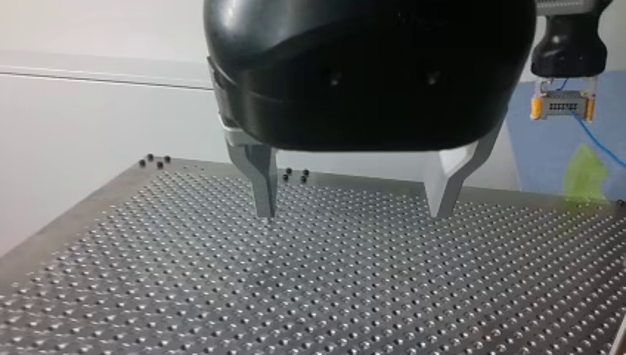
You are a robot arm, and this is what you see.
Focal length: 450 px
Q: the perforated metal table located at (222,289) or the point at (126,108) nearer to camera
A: the perforated metal table located at (222,289)
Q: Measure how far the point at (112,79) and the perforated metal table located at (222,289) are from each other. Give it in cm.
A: 104.9 cm
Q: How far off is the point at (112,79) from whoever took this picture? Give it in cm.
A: 128.7 cm
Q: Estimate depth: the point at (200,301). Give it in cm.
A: 44.0 cm
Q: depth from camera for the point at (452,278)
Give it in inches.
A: 19.7 in
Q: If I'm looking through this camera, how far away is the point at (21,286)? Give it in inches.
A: 17.5 in
